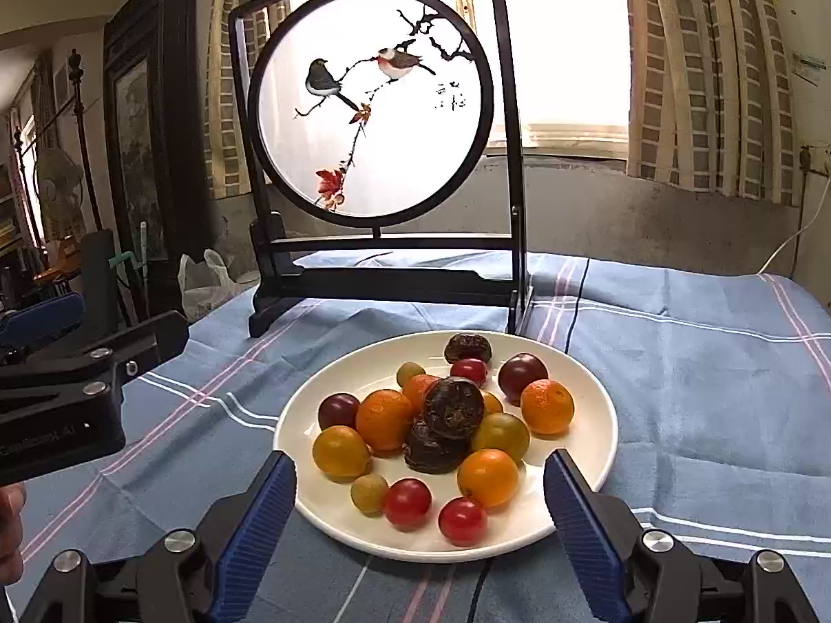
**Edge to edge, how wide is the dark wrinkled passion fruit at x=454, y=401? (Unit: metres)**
about 0.041 m

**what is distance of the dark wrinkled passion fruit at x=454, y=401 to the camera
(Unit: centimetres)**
about 28.1 cm

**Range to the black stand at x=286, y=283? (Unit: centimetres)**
about 57.9 cm

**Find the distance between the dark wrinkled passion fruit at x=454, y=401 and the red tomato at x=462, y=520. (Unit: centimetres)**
about 8.3 cm

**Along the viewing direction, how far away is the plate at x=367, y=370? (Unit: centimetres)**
about 39.7 cm

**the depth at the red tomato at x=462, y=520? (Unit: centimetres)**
about 22.5 cm

